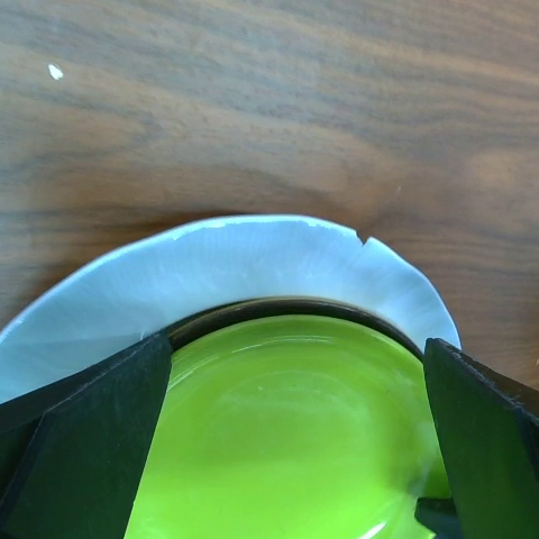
Q1. Versus the white plate near [182, 272], is the lime green plate near [294, 429] further right or further left in the image?
A1. right

Q2. In the image, should the white plate near [182, 272] move up or down to reach the lime green plate near [294, 429]?
A2. down

